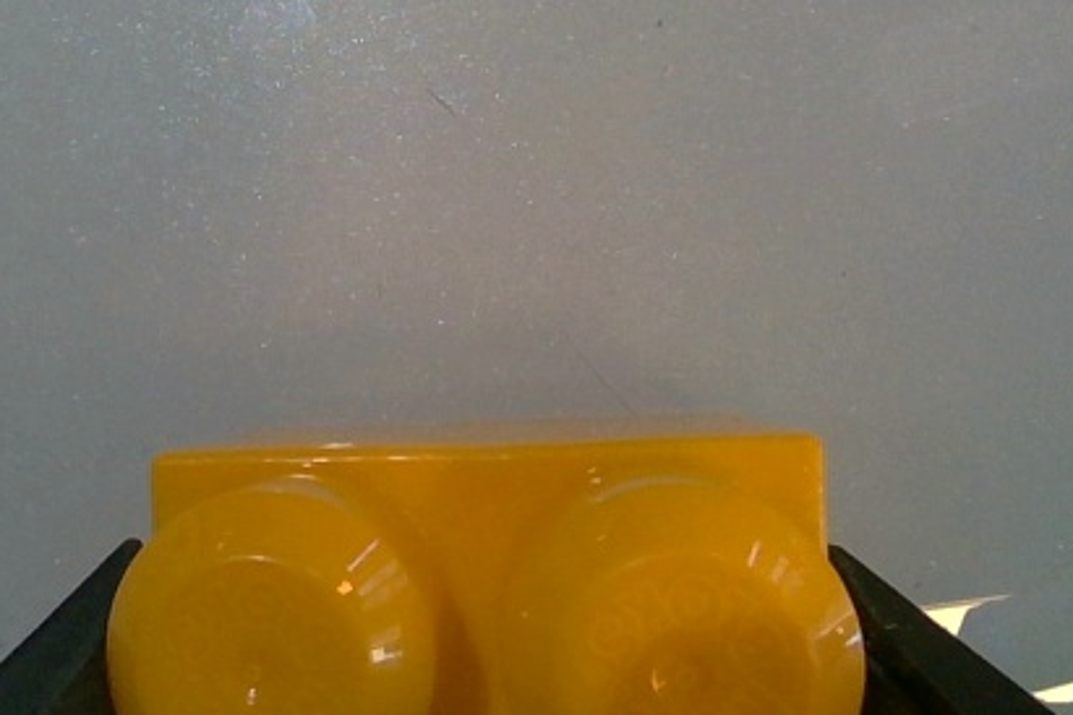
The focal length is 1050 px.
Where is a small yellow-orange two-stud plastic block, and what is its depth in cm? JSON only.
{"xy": [609, 614], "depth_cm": 7.5}
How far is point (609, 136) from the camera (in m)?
0.14
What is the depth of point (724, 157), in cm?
13.4
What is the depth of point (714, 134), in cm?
13.4
